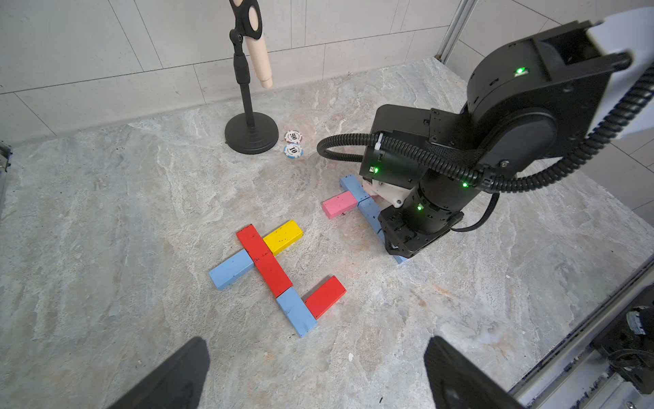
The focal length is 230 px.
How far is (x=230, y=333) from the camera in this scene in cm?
31.1

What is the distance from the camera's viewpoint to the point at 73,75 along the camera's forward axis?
0.43 meters

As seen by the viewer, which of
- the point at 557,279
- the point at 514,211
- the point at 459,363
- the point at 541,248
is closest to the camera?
the point at 459,363

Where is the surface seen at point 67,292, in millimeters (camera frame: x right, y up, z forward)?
(-352, -103, 320)

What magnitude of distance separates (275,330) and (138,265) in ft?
0.75

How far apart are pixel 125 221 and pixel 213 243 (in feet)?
0.51

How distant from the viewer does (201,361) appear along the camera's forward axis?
89mm

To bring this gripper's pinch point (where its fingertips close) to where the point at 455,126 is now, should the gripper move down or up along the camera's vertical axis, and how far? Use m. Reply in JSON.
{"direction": "up", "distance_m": 0.125}

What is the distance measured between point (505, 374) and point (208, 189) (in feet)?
1.76

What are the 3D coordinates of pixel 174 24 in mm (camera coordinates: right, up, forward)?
(-277, 345, 443)

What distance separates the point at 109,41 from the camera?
1.376ft

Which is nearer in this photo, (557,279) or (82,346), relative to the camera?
(82,346)

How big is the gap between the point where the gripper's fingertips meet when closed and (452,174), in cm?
17.0

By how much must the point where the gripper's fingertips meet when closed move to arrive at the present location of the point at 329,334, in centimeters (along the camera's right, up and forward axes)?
(1.6, -10.9, 22.6)

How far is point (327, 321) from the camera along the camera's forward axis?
33.0 cm

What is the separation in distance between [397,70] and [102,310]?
0.86 m

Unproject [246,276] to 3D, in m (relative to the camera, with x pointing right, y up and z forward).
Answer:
(-0.109, -0.090, 0.350)

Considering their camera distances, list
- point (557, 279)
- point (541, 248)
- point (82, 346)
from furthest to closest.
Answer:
point (541, 248)
point (557, 279)
point (82, 346)

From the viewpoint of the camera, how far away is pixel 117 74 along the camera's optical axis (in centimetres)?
45.9

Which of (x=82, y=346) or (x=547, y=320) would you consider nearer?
(x=82, y=346)

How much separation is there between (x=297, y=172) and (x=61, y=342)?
16.02 inches

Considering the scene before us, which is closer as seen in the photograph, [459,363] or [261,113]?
[459,363]

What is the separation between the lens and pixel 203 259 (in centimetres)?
35.9

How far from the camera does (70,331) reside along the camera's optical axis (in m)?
0.30

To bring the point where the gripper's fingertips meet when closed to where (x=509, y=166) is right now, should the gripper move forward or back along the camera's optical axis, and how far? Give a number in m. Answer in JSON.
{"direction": "forward", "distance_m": 0.087}

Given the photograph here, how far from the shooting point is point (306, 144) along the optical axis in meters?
0.51

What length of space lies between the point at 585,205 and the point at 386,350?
560 millimetres
